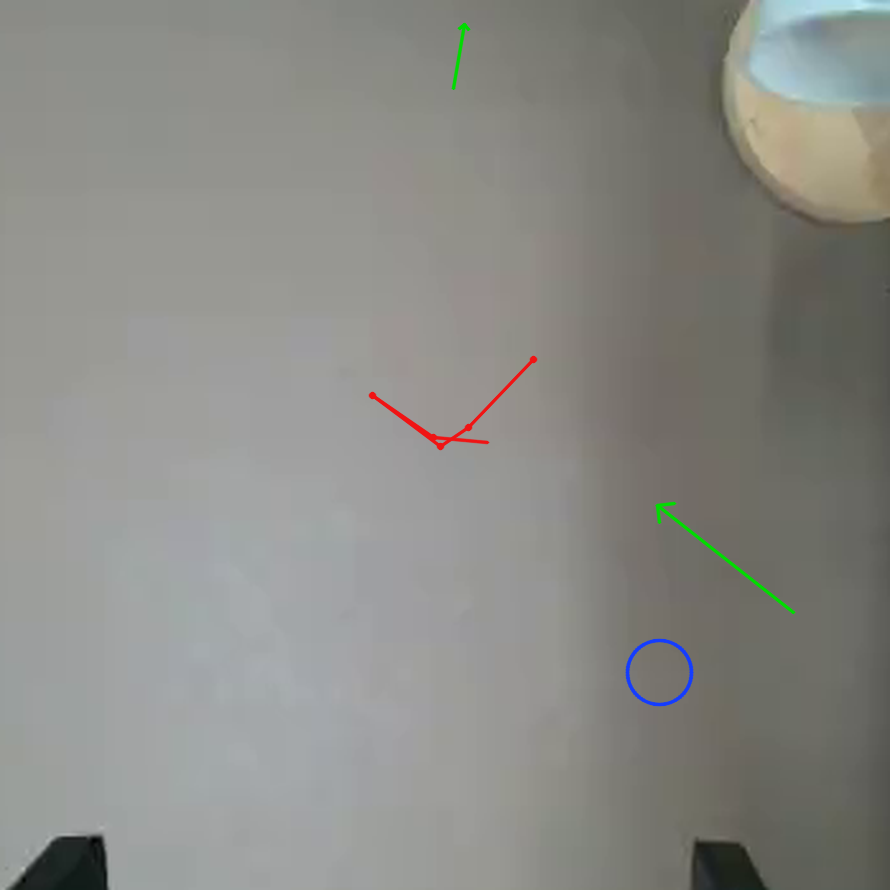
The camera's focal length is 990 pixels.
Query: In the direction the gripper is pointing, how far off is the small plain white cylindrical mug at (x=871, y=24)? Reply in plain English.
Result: Still 24.6 cm.
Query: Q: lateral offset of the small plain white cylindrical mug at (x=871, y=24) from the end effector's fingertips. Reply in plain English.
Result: It's 16.0 cm to the right.
